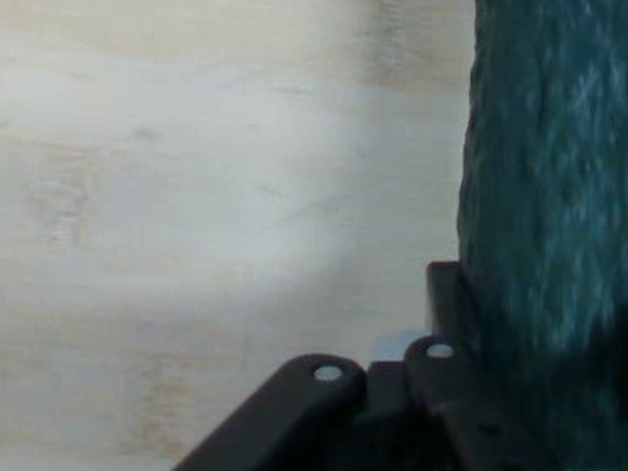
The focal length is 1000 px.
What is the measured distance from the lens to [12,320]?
24.7cm

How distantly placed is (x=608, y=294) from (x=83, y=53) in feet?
0.482

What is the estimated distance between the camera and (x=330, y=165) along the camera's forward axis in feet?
0.826

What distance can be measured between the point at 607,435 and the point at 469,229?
4.2cm

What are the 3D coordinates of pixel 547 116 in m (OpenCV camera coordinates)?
(0.039, -0.020, 0.166)

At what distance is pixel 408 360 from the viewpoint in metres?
0.149

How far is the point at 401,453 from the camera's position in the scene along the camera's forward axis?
0.489ft

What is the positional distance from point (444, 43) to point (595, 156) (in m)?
0.097

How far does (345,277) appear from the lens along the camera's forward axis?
0.250m

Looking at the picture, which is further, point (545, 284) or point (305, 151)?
point (305, 151)

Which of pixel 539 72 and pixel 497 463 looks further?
pixel 539 72

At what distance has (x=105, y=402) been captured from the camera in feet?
0.807

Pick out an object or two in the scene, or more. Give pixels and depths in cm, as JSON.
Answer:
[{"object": "cucumber", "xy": [562, 138], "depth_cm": 16.6}]

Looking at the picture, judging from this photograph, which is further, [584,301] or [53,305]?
[53,305]

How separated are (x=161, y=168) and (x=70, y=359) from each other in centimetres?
5.1

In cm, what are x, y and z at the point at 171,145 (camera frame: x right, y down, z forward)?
(-3.5, -2.3, 25.1)

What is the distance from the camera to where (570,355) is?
0.550ft

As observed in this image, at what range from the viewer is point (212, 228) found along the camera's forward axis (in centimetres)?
25.0
